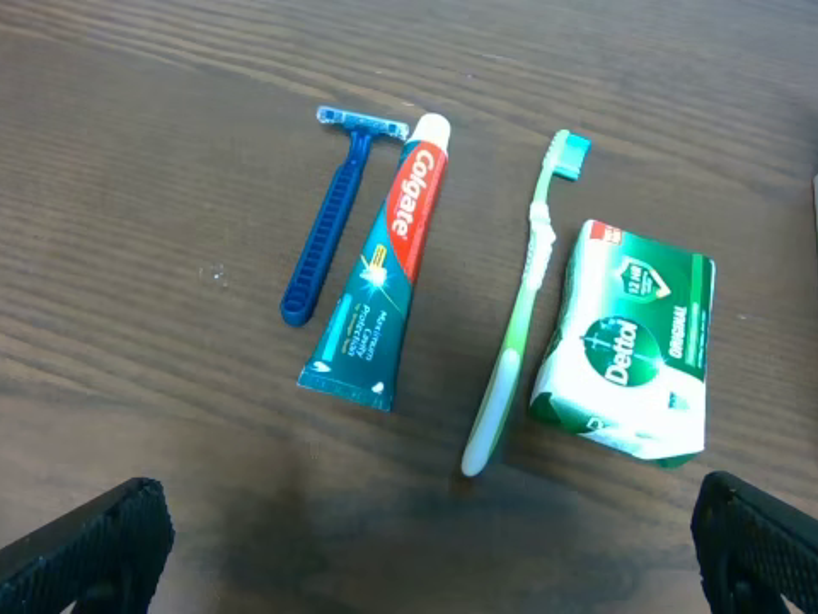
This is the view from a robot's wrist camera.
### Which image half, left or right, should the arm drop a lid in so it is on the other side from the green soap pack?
Left

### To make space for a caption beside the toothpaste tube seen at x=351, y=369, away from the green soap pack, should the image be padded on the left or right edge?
Left

